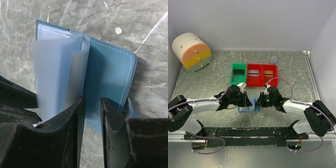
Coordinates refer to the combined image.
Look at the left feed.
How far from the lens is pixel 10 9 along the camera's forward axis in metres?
0.280

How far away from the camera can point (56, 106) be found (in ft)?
0.450

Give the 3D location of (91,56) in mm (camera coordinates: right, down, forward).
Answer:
(8, -29, 146)

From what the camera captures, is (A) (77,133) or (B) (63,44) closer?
(A) (77,133)

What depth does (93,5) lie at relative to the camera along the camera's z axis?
0.149 metres

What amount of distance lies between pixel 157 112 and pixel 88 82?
0.076 meters

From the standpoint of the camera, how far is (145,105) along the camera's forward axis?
133 mm

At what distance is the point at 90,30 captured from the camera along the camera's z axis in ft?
0.522

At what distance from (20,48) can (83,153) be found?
22.4 cm

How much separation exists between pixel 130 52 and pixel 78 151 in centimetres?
8.6

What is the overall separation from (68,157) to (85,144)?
0.504ft

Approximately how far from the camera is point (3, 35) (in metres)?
0.328

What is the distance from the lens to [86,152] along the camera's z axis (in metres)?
0.214

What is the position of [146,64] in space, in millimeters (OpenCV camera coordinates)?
(57, -18, 123)

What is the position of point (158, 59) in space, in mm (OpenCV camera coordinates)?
(63, -21, 116)

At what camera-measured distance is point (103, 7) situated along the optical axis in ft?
0.465

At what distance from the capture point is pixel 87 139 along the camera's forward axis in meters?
0.205

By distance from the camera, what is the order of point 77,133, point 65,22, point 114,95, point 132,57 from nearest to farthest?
1. point 77,133
2. point 132,57
3. point 114,95
4. point 65,22

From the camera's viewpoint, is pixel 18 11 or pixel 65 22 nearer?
pixel 65 22

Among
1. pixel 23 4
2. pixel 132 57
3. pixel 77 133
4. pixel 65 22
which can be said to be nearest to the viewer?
pixel 77 133

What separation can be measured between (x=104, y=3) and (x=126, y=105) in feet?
0.340

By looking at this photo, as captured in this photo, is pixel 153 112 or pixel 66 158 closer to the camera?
pixel 66 158
